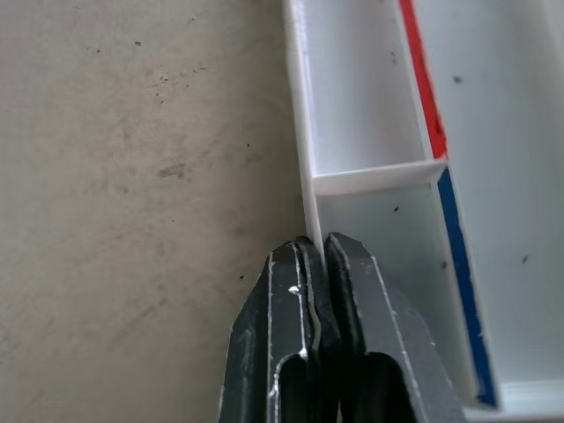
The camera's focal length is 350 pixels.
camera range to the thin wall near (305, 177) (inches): 4
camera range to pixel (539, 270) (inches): 4
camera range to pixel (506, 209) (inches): 4
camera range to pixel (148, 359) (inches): 4
